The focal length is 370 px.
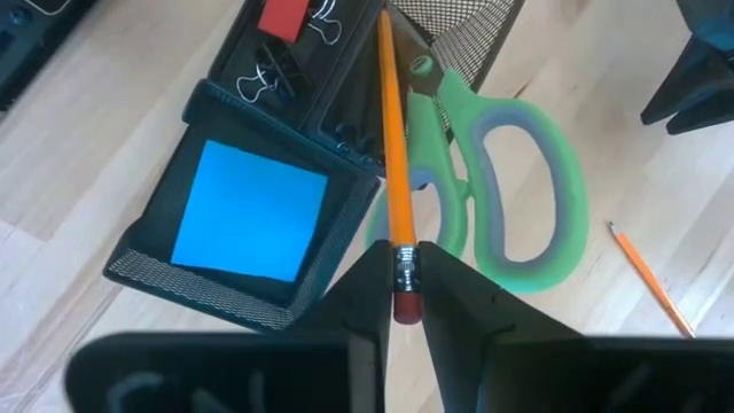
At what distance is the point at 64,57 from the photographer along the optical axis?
194 mm

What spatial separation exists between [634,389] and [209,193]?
219 millimetres

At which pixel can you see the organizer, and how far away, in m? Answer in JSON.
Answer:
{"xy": [247, 309], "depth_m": 0.217}

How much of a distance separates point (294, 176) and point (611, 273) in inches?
11.73

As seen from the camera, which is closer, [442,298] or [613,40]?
[442,298]

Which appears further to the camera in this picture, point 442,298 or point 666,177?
point 666,177

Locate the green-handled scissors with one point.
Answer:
(505, 189)

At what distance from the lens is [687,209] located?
0.354 meters

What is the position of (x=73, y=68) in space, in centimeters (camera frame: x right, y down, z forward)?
(-15.4, -7.4, 19.6)

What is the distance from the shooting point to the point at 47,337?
214 millimetres

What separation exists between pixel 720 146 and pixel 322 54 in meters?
0.392

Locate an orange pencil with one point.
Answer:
(392, 172)

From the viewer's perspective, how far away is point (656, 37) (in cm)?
30.9

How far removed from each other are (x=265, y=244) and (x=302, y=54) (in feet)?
0.377

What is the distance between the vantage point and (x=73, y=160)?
0.204 m

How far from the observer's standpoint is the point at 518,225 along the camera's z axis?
0.296 meters

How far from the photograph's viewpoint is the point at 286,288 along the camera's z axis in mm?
241

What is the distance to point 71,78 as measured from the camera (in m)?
0.197

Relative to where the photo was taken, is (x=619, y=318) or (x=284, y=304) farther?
(x=619, y=318)

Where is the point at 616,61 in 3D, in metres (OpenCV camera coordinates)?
(0.205, -0.120, 0.302)
